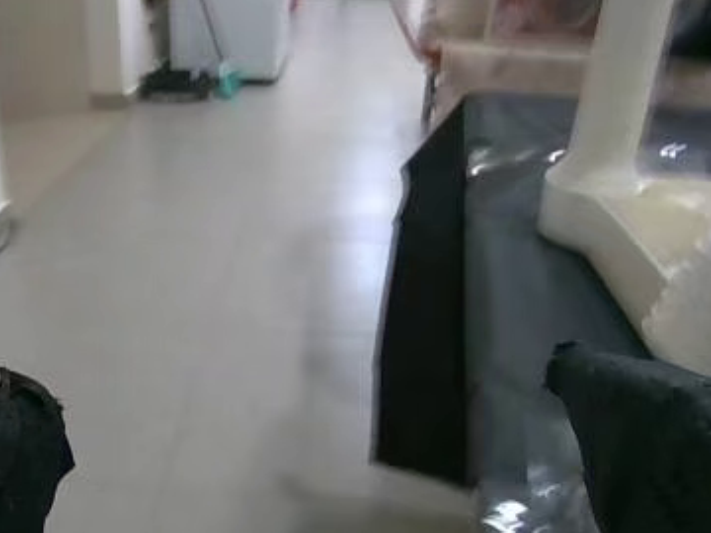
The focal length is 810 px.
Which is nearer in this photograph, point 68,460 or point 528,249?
point 68,460

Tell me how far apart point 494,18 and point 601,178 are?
2.174ft

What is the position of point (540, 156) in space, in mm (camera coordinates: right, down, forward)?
(134, -80, 610)

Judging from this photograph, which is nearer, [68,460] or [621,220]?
[68,460]

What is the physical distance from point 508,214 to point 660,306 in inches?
11.05

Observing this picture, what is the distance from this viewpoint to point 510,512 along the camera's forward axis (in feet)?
0.85

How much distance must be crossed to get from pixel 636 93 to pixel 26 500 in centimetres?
42.6

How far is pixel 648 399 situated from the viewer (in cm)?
8.8

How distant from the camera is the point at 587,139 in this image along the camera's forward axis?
1.512ft

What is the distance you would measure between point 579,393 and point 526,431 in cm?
20.7

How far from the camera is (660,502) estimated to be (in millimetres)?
84

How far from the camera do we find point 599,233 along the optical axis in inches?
17.31

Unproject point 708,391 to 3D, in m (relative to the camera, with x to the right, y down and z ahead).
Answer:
(0.035, 0.013, 0.084)

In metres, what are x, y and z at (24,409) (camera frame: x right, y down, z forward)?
(-0.038, 0.017, 0.088)

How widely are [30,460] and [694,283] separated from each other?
0.591ft

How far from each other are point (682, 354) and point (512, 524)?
78 millimetres

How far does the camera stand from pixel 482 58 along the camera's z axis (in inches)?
40.82

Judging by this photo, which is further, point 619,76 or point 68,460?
point 619,76

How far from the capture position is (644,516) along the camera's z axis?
0.09 meters

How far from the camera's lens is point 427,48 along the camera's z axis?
1046 millimetres

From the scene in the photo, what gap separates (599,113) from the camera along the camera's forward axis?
17.88 inches
